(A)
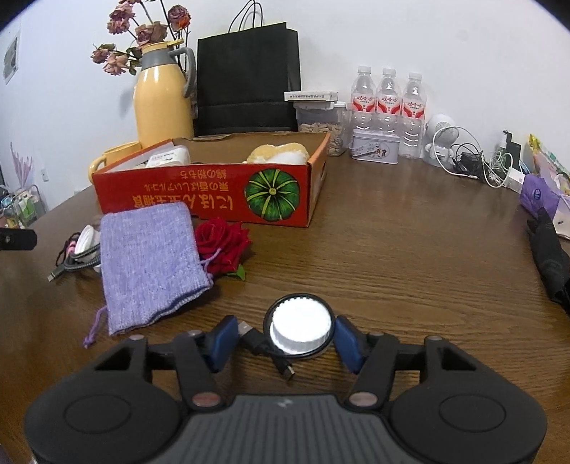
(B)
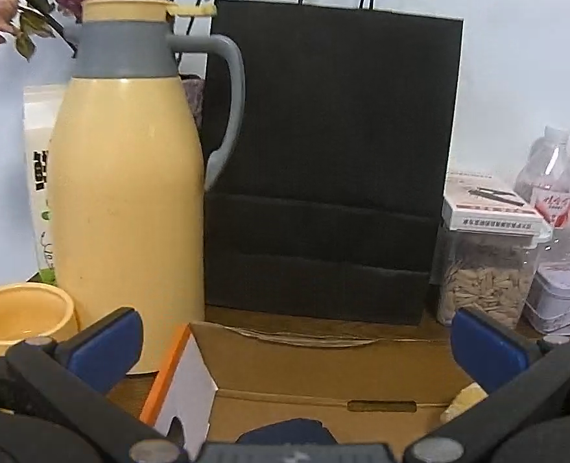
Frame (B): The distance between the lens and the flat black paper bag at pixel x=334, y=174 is 0.49 m.
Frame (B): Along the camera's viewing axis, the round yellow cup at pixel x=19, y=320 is 0.37 m out.
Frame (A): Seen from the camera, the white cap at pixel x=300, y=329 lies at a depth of 0.14 m.
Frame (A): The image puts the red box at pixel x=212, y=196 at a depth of 0.29 m.
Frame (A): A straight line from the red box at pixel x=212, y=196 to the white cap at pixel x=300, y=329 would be 0.20 m long.
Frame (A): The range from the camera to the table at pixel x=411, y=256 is 0.24 m.
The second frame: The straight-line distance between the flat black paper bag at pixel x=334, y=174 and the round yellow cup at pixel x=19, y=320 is 0.33 m.
